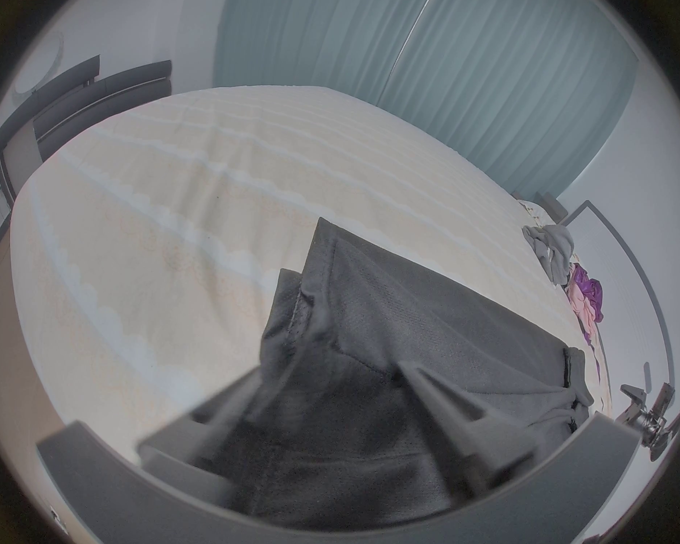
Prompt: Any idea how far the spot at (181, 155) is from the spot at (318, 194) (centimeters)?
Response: 15.6

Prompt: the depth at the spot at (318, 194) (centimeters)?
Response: 16.8

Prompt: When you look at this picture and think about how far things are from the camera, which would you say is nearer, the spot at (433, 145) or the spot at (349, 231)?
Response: spot at (349, 231)

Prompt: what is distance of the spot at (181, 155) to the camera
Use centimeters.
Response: 14.0

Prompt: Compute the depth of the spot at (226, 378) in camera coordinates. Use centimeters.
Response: 7.1

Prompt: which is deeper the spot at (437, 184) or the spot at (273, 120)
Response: spot at (437, 184)

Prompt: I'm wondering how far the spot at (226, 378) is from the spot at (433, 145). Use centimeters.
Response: 88.8

